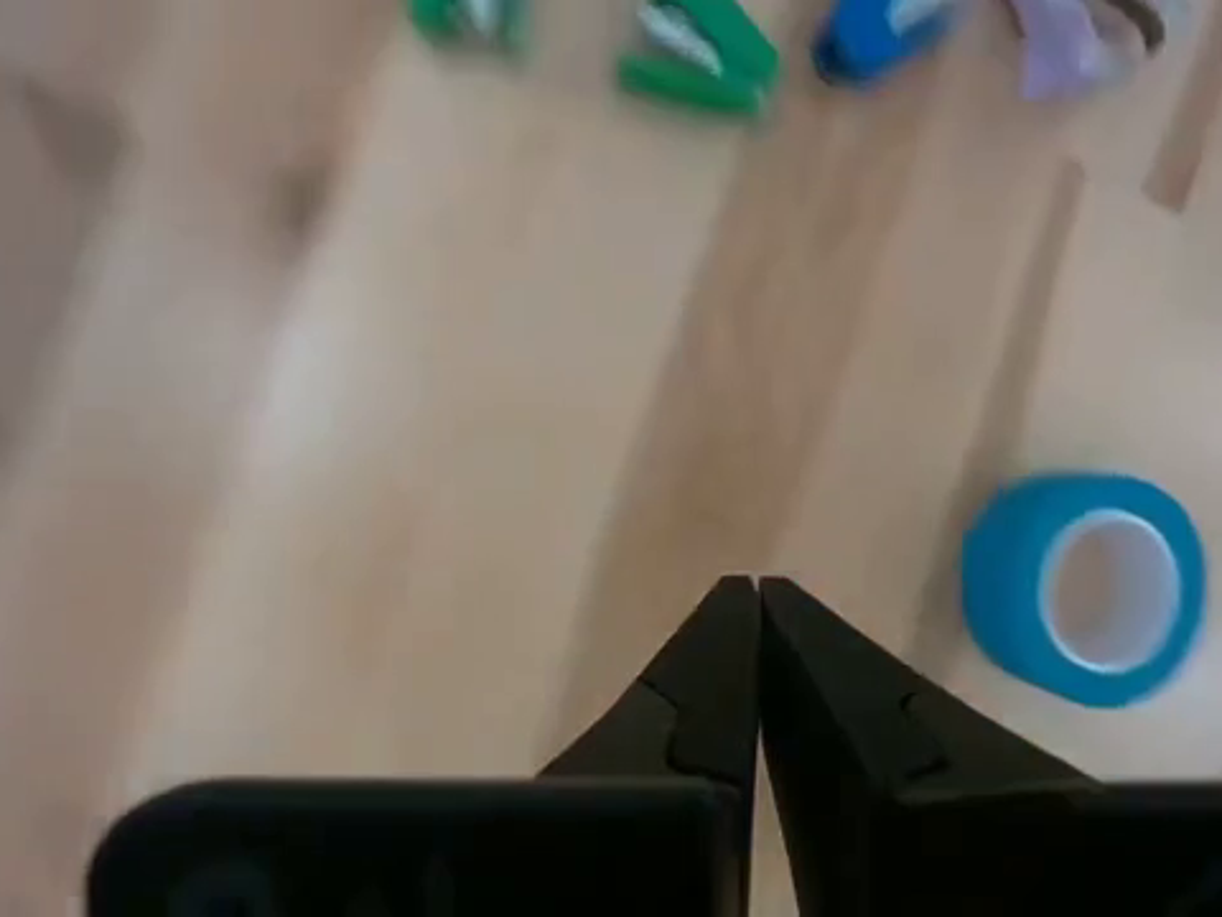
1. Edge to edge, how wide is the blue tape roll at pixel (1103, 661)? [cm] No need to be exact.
6 cm, roughly.
